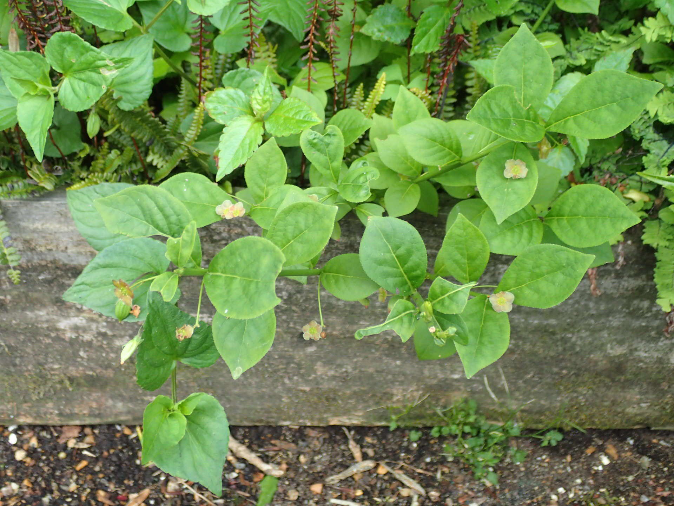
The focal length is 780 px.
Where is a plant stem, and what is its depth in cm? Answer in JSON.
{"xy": [456, 164], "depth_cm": 53.3}
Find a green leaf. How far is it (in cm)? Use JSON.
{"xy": [601, 104], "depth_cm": 46.9}
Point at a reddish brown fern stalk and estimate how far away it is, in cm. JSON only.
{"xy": [200, 52], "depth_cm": 56.1}
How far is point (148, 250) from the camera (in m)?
0.474
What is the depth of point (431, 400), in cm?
73.7
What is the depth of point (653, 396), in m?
0.727
